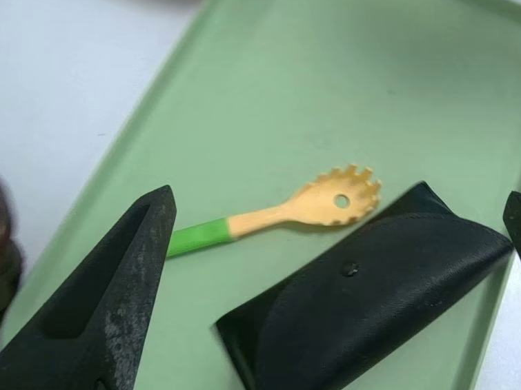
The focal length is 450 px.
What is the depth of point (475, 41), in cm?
34.3
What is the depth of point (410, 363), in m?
0.270
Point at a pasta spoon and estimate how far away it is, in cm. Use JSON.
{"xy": [323, 204], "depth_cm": 28.5}
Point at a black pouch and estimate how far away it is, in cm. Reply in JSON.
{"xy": [379, 303], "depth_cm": 24.2}
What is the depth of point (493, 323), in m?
0.274
